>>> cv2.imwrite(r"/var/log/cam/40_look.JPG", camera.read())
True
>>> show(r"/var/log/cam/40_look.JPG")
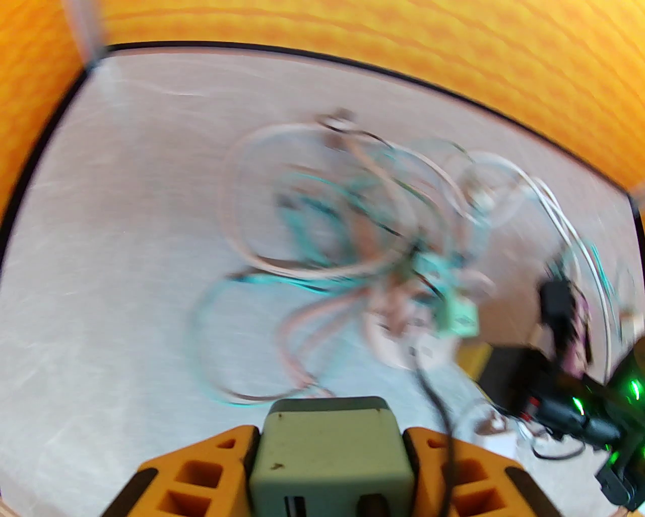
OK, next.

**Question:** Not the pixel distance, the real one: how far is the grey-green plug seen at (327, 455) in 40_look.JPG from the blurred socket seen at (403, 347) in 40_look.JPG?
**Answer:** About 0.240 m.

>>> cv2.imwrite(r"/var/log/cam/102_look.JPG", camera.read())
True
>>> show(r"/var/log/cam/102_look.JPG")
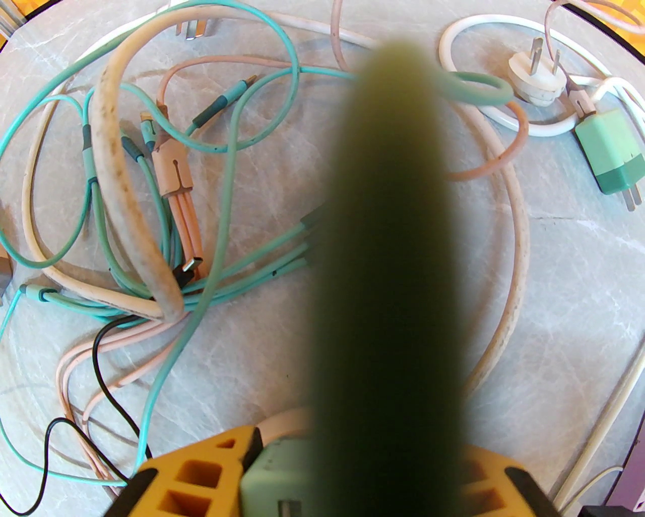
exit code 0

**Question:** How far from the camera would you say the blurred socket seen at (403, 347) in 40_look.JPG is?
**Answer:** I'd estimate 0.302 m.

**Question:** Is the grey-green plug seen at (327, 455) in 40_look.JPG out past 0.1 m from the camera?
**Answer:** no

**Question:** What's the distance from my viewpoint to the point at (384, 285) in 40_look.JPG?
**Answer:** It's about 0.338 m away.

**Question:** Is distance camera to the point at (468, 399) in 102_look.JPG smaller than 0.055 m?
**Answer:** no

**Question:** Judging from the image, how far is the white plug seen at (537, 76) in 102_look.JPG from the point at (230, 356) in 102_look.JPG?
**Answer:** approx 0.204 m

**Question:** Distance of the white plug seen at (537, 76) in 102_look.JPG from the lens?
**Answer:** Looks like 0.123 m.

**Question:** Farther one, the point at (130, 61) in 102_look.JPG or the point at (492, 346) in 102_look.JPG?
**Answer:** The farther one is the point at (130, 61) in 102_look.JPG.

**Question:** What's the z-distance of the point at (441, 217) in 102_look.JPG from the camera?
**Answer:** Around 0.144 m.

